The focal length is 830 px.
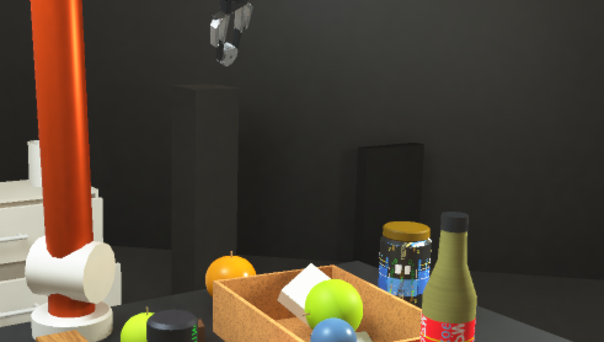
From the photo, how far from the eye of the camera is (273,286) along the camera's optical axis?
121.1 cm

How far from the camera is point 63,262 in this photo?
109.2 cm

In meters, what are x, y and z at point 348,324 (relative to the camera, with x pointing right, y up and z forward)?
(0.057, -0.186, 1.005)

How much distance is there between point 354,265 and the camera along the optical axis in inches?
60.27

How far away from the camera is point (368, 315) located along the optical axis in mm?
1179

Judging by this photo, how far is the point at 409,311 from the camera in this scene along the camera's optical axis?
3.588 ft

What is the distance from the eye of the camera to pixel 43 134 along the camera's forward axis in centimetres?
106.4

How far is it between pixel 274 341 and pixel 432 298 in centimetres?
20.8

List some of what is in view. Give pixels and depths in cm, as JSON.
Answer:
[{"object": "jar", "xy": [405, 260], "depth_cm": 117.6}]

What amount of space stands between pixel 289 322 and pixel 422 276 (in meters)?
0.20

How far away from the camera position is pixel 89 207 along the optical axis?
110.7 centimetres

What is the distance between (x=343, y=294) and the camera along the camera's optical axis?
103.9 centimetres

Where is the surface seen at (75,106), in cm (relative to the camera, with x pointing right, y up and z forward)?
(-29.2, 8.3, 106.1)
